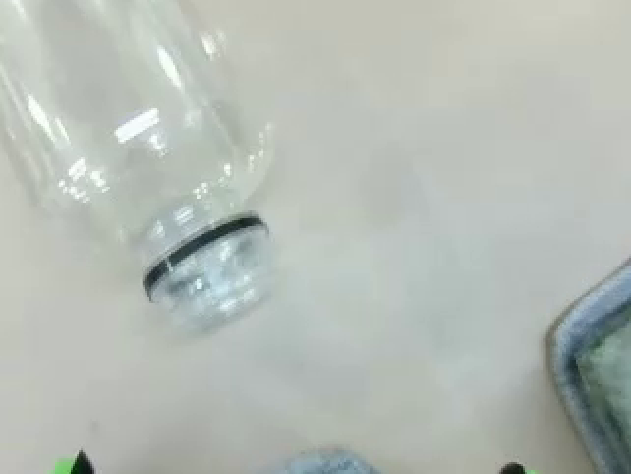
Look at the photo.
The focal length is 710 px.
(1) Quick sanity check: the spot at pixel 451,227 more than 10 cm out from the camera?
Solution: Yes
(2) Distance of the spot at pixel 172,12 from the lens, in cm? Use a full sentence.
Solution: Measured from the camera, the spot at pixel 172,12 is 26.6 cm away.
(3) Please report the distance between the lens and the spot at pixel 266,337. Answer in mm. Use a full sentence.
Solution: The spot at pixel 266,337 is at a depth of 244 mm.
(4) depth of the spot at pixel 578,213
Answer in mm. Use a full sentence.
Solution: The z-distance from the camera to the spot at pixel 578,213 is 247 mm.
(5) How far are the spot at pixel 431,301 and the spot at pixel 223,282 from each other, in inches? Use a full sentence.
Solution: Going straight from the spot at pixel 431,301 to the spot at pixel 223,282 covers 2.9 in.
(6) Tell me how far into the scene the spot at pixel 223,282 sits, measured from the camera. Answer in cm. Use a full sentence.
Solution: From the lens, the spot at pixel 223,282 is about 22.0 cm away.
